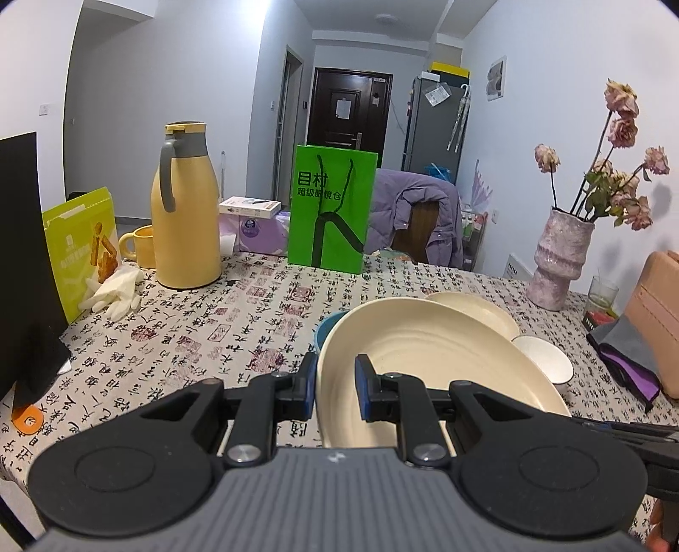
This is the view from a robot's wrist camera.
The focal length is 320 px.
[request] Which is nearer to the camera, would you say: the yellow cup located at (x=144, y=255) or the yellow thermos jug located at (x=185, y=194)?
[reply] the yellow thermos jug
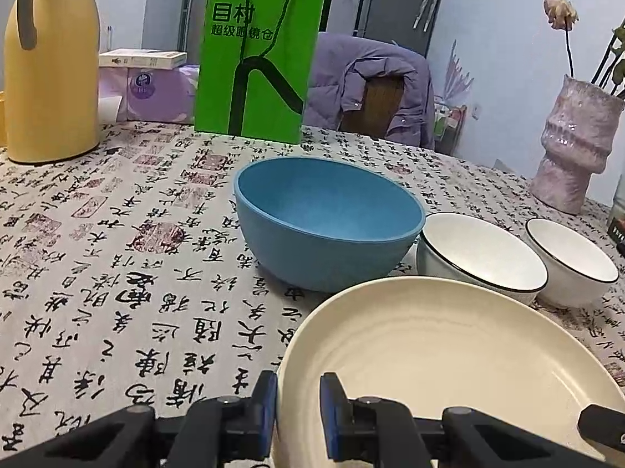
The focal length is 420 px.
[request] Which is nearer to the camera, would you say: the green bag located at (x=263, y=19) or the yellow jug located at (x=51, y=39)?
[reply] the yellow jug
